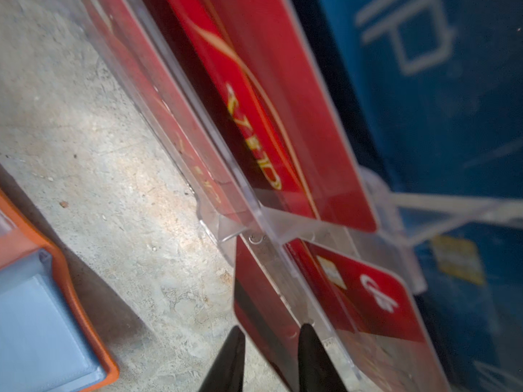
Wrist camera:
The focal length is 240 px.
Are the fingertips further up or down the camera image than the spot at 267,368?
Up.
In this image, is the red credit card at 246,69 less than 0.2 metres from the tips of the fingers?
Yes.
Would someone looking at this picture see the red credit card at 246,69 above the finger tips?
Yes.
